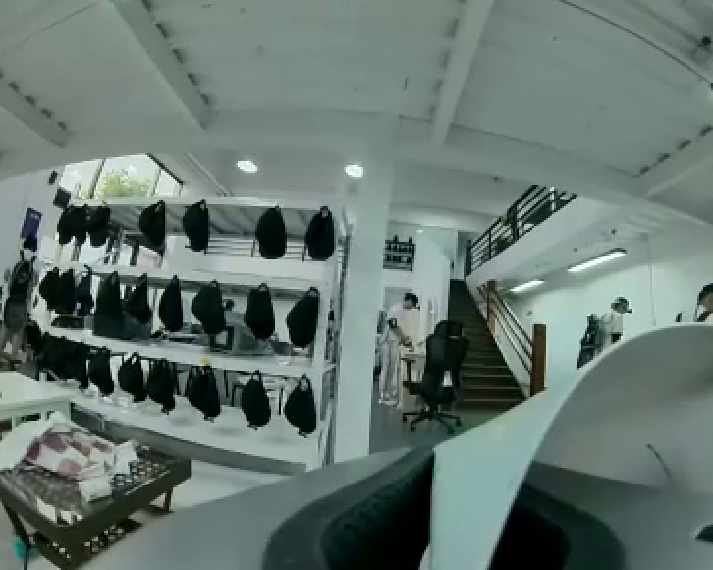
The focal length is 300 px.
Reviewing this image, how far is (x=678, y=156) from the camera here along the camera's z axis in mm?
1462

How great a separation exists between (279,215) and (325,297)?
1.559ft

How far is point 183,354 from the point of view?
57.08 inches

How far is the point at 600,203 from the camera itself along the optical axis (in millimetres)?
2494

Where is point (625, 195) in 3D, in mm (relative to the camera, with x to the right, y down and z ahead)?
(2333, -866, 1929)

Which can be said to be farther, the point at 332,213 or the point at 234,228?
the point at 234,228

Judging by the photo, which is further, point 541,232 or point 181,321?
point 541,232

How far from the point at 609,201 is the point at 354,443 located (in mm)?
2941

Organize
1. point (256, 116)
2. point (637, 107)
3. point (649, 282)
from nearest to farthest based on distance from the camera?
point (637, 107), point (256, 116), point (649, 282)

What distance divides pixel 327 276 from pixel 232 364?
63.2 centimetres

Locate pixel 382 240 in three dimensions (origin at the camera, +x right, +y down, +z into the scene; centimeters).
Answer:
(16.6, -29.9, 199.5)

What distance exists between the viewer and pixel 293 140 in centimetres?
222.4

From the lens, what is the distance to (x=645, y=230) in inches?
108.99

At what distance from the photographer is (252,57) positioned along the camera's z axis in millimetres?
1738

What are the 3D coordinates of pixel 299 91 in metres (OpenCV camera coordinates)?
(-0.459, -1.403, 2.019)

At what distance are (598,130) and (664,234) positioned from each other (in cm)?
229.6

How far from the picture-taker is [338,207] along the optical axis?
5.049 feet

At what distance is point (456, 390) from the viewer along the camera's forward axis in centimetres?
275.2

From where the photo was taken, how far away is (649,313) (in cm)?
267.3

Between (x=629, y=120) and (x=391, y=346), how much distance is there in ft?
11.504

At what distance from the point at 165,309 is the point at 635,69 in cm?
293.4

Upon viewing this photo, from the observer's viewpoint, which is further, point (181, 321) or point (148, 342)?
point (148, 342)

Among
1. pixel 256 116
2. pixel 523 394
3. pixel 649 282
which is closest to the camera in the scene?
pixel 256 116
